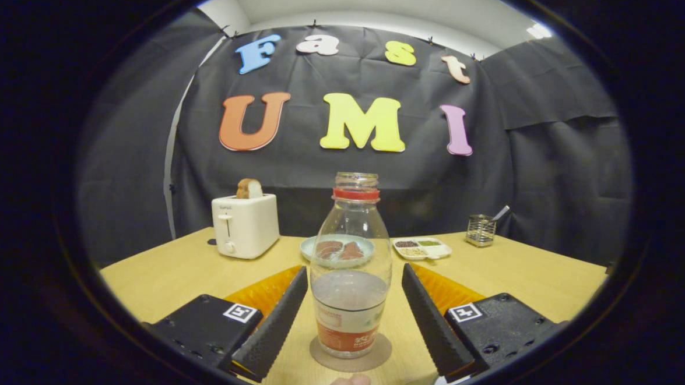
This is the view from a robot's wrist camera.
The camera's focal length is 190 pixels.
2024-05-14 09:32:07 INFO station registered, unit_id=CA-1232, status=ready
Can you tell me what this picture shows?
A gripper's two jaws reach toward a clear bottle on a wooden table, with a toaster, dishes and a wire basket behind it and colourful letters on a black backdrop.
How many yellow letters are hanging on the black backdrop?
Two
Does the white toaster at x=244, y=225 appear closer to the camera than the white divided dish at x=421, y=247 in this picture?
Yep
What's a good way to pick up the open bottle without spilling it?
Grip its sides gently and keep it upright
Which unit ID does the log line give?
CA-1232
